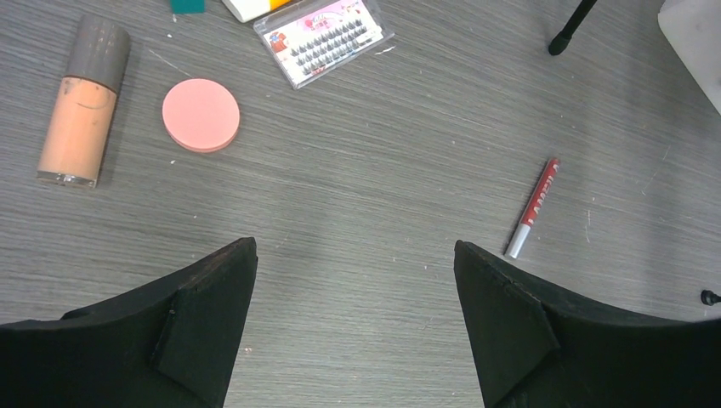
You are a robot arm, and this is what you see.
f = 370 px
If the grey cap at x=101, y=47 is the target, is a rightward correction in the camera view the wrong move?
yes
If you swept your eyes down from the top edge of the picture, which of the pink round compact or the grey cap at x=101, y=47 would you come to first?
the grey cap
